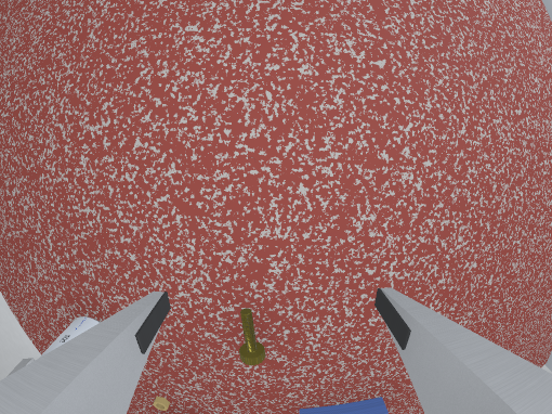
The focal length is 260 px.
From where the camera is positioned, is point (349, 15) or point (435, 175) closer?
point (349, 15)

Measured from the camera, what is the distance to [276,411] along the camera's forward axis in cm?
25.2

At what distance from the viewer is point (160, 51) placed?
0.167 m

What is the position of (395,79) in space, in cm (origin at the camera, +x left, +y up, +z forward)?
(-9.6, 10.3, 17.6)

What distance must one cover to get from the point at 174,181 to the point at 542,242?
44.6cm

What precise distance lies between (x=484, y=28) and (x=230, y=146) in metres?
0.289

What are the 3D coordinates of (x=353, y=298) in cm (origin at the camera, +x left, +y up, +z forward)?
(-7.0, -8.2, 21.6)

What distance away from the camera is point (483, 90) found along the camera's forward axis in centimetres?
17.6

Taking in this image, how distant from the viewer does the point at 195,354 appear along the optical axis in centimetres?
22.8

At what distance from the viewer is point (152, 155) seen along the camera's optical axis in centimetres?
18.5

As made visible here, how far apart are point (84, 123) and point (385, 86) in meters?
0.255

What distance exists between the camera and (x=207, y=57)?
17.0cm

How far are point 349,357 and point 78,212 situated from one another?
30.6 cm

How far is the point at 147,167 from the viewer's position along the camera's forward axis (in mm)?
187

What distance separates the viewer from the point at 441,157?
0.190 meters
